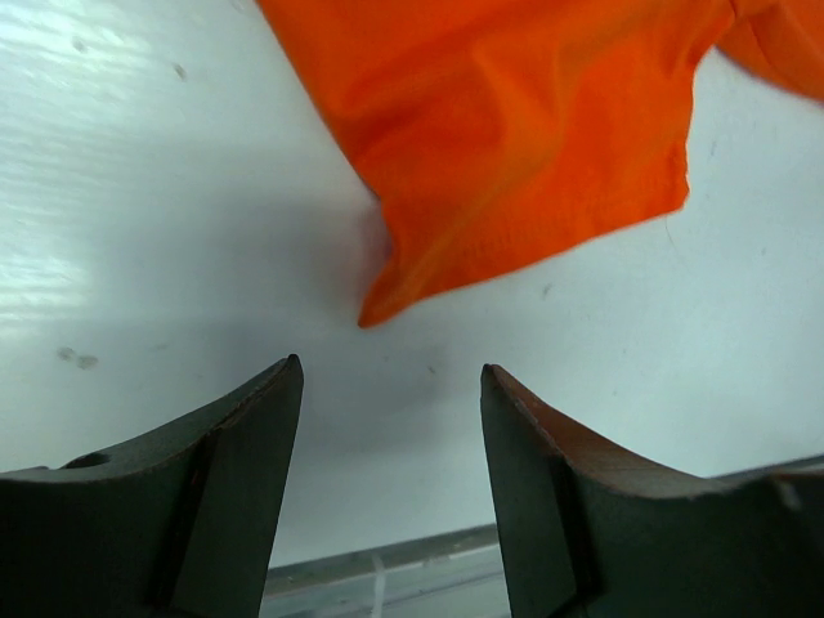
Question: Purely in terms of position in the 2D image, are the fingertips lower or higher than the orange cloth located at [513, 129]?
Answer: Lower

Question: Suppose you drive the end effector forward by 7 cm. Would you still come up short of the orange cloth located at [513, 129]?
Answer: No

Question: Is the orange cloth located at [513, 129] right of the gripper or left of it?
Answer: Right

